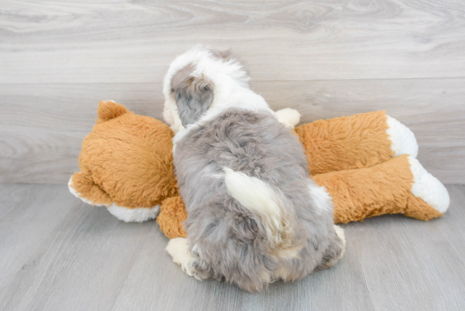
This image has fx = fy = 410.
need width of the plush toy
Roughly is fine.
=> 216 mm
What's your best estimate of how long the plush toy is? Roughly is fine.
=> 502 mm
Could you estimate how far the plush toy is from the camera? Roughly is fine.
=> 588 mm
